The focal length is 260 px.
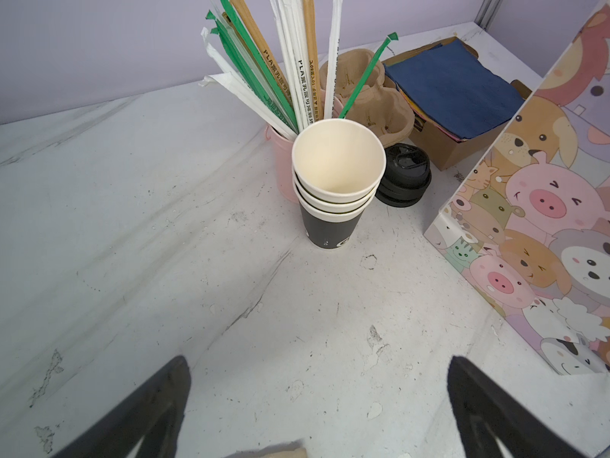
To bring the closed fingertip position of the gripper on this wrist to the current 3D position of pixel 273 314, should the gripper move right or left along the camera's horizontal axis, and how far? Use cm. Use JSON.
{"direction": "left", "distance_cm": 4.4}

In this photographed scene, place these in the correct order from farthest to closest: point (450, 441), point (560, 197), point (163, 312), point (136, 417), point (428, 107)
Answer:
point (428, 107) > point (163, 312) > point (450, 441) > point (560, 197) > point (136, 417)

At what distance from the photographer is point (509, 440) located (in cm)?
6.5

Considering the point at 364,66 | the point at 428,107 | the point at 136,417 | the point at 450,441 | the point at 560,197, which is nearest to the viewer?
the point at 136,417

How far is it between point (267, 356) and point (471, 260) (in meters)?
0.263

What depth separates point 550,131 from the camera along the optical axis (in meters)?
0.172

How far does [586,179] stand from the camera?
16.6cm

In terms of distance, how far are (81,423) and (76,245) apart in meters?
0.197

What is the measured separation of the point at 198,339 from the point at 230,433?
95mm

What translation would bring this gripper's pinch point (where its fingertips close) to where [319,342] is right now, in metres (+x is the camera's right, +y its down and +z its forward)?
(0.010, 0.073, 0.201)

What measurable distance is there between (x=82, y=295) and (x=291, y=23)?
14.92 inches

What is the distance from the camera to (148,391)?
78 millimetres

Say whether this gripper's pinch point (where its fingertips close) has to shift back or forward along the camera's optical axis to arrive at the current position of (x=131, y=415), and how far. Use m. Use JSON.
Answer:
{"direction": "back", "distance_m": 0.026}

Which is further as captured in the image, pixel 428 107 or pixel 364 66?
pixel 364 66

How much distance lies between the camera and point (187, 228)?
1.205ft

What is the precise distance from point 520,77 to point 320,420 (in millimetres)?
722

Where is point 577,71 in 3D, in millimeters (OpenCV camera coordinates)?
(172, -93, 148)

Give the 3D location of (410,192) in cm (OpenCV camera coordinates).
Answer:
(15.0, -4.9, 35.4)

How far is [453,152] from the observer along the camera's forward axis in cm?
37.3

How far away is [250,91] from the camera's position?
0.842 feet

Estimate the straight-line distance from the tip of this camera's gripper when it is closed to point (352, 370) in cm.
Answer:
21.6

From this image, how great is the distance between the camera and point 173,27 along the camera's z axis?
45.9 cm

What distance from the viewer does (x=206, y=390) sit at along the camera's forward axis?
0.917 ft

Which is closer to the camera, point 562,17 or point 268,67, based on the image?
point 268,67

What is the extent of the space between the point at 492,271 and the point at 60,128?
67.9 centimetres

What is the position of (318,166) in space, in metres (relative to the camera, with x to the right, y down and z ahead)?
(0.016, -0.065, 0.282)

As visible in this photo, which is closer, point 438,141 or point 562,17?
point 438,141
